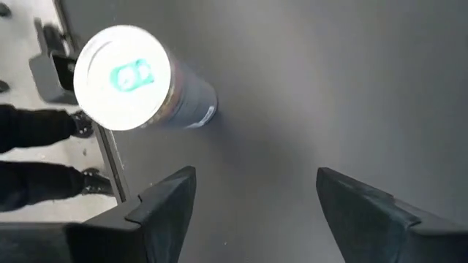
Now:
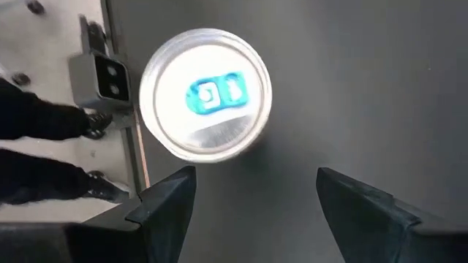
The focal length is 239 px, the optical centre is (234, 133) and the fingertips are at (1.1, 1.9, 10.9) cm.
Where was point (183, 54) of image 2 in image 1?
[103, 49]
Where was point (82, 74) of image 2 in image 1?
[44, 73]
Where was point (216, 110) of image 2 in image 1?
[132, 89]
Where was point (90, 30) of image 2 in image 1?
[45, 32]
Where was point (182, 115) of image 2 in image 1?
[109, 96]
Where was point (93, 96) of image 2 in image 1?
[58, 93]
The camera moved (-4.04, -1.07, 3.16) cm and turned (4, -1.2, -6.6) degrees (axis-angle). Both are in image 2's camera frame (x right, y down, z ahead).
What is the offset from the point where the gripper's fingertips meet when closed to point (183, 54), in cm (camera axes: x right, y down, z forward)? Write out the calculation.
Match in image 1: (103, 49)
Lens distortion: small
Without the rotation = (103, 49) rotated by (-4, 1.2, 6.6) degrees = (122, 54)
Shift in x = 122 - 183 = -61 px
Pixels from centre = 122 - 234 = -112 px
Depth = (focal length * move right - pixels from centre * move ahead) / shift = (239 * (-4.04) - (-112) * 3.16) / (-61) = (-965.56 - (-353.92)) / (-61) = -611.64 / (-61) = 10.0 cm
Right of the camera = (x - centre x) * depth / focal length = (183 - 234) * 10.0 / 239 = -2.1 cm
Down from the camera = (y - centre y) * depth / focal length = (54 - 133) * 10.0 / 239 = -3.3 cm
From the fingertips = (right, down, depth) - fingertips = (-2.1, -3.3, 10.0) - (1.1, 1.9, 10.9) = (-3.2, -5.2, -0.9) cm
Would the fingertips close on that exact spot? no
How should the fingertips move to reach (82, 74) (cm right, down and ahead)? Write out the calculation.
Match in image 1: (44, 73)
Lens distortion: small
Without the rotation = (44, 73) rotated by (-4, 1.2, 6.6) degrees = (62, 71)
Shift in x = 62 - 82 = -20 px
Pixels from centre = 62 - 234 = -172 px
Depth = (focal length * move right - pixels from centre * move ahead) / shift = (239 * (-4.04) - (-172) * 3.16) / (-20) = (-965.56 - (-543.52)) / (-20) = -422.04 / (-20) = 21.1 cm
Right of the camera ≈ -13.6 cm
Down from the camera ≈ -5.3 cm
From the fingertips = (right, down, depth) - fingertips = (-13.6, -5.3, 21.1) - (1.1, 1.9, 10.9) = (-14.7, -7.2, 10.2) cm
Would the fingertips close on that exact spot? no
